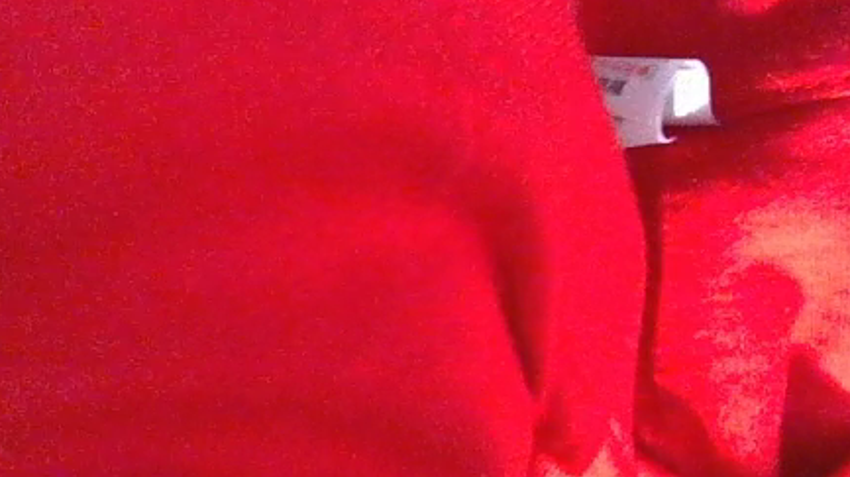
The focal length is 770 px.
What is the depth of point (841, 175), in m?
0.10
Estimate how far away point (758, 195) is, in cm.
10.1
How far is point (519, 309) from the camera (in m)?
0.09
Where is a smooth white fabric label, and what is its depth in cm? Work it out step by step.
Position in the image: (652, 95)
Edges: (650, 59), (660, 144)
Apparent size = sqrt((660 - 650)**2 + (144 - 59)**2) = 86 px
Physical size ~ 1.2 cm
Distance from the camera = focal length * physical size / apparent size = 770 * 1.2 / 86 = 10.7 cm
